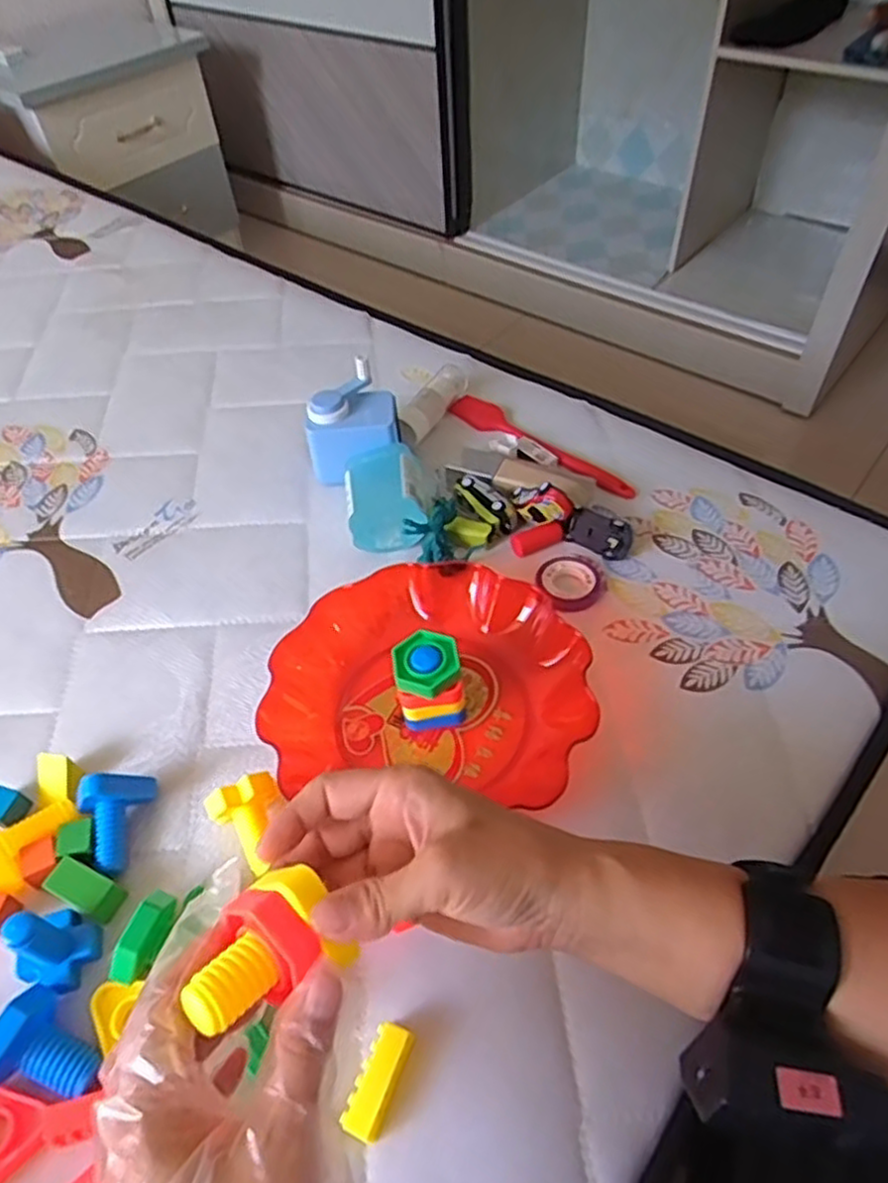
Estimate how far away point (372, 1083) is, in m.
0.35
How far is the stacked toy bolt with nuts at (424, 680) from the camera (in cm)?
48.8
